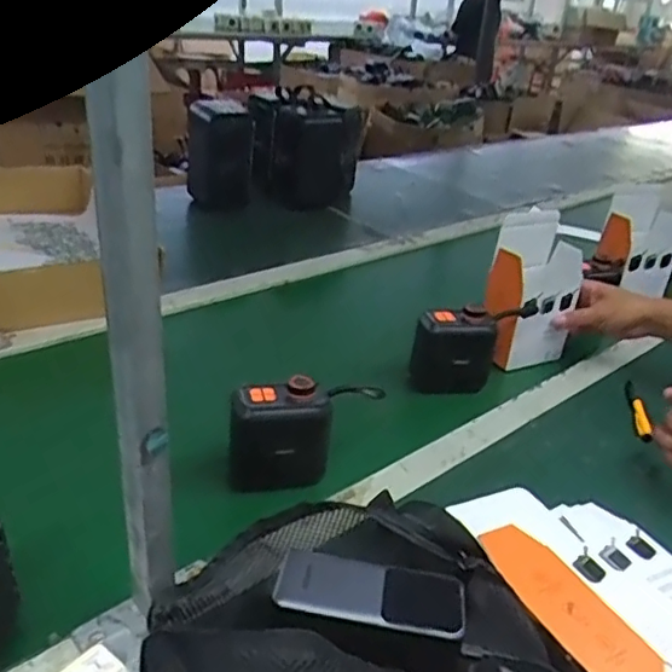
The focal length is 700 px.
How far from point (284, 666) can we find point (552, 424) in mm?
466

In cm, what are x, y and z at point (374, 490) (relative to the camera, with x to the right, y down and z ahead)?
(3.6, 14.4, 65.8)

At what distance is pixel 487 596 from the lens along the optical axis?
0.520 meters

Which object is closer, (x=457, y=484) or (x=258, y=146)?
(x=457, y=484)

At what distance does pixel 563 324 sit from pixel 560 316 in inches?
0.61

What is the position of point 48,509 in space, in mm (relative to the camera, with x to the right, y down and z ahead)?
(-321, 194, 786)

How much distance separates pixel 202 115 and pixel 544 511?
895 mm

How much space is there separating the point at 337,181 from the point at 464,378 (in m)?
0.663

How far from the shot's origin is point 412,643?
0.460 m

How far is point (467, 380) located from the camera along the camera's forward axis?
2.718ft

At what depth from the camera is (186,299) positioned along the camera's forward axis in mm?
976

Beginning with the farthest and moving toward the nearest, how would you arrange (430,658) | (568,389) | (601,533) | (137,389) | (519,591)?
(568,389) → (601,533) → (519,591) → (430,658) → (137,389)

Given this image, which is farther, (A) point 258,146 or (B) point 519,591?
(A) point 258,146

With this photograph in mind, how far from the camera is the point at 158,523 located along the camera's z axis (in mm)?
454

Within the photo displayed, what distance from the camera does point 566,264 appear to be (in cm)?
88.9

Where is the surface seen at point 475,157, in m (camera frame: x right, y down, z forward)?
(0.373, -0.477, 1.877)

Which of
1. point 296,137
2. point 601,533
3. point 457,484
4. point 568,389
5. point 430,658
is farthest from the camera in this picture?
point 296,137

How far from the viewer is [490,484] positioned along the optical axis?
0.704 m

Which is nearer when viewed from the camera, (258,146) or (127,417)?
(127,417)

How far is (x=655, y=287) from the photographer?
1089 mm

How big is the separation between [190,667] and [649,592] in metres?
0.352

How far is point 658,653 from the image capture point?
49.4 cm

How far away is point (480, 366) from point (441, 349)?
0.181ft
